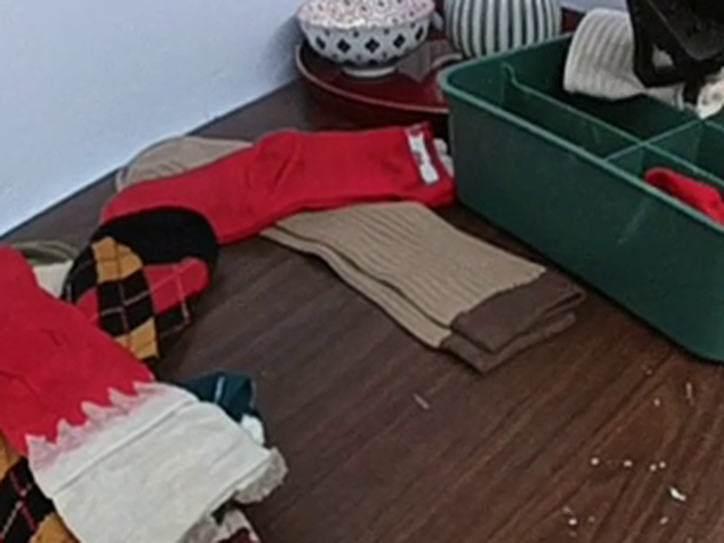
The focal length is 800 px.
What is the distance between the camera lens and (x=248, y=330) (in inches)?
16.37

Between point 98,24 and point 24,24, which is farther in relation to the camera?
point 98,24

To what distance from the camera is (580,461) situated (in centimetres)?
32.9

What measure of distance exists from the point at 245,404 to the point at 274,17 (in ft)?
1.432

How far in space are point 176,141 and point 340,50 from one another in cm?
15.7

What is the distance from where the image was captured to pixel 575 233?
410 mm

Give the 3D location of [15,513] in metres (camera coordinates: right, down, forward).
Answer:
(-0.143, 0.095, 0.295)

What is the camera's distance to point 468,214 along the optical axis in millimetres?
489

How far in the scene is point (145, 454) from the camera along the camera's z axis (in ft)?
0.996

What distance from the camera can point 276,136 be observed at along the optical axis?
523mm

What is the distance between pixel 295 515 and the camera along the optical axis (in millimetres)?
316

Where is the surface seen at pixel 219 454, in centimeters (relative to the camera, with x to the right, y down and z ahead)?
(-5.6, 7.1, 30.3)

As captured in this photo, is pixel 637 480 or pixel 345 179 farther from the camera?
pixel 345 179

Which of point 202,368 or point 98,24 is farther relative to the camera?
point 98,24

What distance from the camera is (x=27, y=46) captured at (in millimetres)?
513

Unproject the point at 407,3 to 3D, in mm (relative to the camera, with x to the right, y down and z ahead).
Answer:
(39, -240, 687)

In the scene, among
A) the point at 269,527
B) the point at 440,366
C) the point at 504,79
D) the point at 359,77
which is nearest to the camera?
the point at 269,527

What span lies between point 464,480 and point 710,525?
0.350 feet

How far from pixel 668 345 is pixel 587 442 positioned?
0.083 meters

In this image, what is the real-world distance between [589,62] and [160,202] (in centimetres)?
28.2

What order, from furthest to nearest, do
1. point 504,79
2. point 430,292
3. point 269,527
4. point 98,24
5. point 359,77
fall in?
point 359,77 → point 98,24 → point 504,79 → point 430,292 → point 269,527

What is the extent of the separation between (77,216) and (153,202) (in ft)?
0.269

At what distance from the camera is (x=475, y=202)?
0.478 metres
